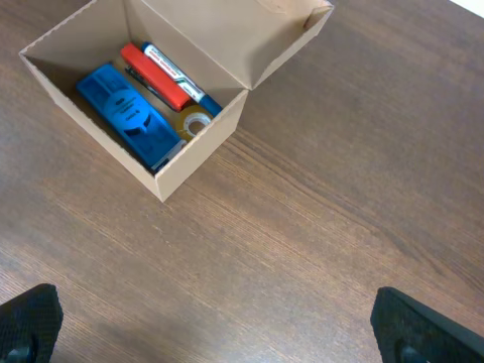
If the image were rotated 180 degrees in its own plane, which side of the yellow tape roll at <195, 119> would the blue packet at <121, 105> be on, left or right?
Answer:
right
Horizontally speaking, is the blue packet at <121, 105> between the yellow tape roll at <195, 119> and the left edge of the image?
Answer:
yes
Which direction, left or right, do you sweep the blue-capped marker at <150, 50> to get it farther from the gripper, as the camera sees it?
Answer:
left
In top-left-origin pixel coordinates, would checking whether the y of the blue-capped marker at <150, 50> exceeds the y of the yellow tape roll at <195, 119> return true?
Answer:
no
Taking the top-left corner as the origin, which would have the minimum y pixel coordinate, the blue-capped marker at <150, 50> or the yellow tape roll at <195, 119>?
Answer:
the blue-capped marker
